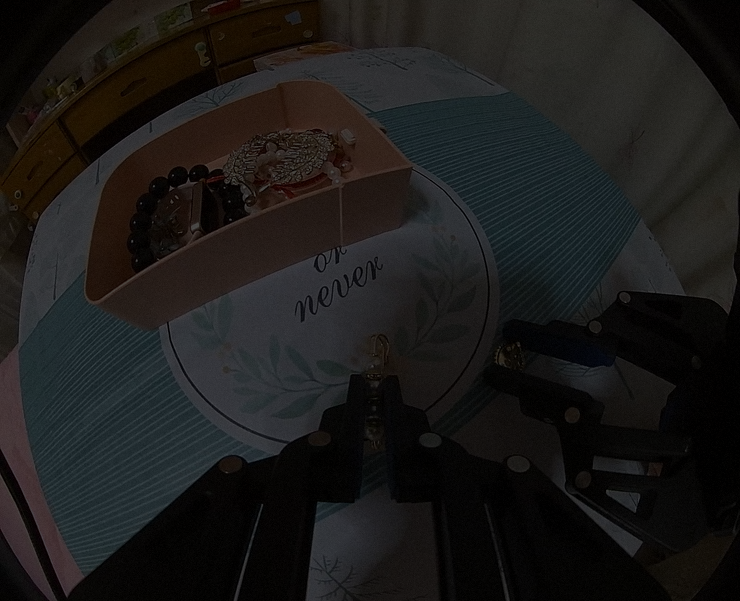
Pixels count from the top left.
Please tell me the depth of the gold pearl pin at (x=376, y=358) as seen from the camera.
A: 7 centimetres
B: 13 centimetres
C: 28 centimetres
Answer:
B
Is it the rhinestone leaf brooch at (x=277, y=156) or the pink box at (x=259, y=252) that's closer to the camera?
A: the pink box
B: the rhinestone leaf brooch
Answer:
A
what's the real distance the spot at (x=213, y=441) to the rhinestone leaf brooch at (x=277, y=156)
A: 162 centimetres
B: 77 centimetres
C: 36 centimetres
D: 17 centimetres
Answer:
D
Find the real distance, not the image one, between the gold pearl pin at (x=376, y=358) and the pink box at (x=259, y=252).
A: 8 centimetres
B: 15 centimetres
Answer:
A
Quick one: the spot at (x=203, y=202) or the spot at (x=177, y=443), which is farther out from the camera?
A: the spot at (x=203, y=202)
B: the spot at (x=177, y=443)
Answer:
A
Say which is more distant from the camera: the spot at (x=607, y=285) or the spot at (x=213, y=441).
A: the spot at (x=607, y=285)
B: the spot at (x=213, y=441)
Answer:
A
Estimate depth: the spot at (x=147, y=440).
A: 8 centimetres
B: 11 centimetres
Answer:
B
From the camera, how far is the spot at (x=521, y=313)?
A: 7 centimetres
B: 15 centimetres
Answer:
B
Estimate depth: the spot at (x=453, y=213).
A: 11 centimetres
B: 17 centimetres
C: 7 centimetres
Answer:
B
